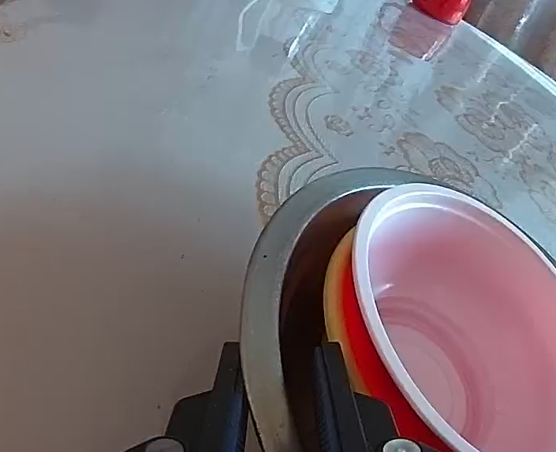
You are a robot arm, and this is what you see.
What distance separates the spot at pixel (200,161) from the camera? Approximately 228 millimetres
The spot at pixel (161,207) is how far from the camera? Approximately 198 millimetres
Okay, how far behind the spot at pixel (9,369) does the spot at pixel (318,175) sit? Approximately 132 millimetres
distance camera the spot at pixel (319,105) Approximately 317 millimetres
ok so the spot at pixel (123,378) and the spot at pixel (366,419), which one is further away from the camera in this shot The spot at pixel (123,378)
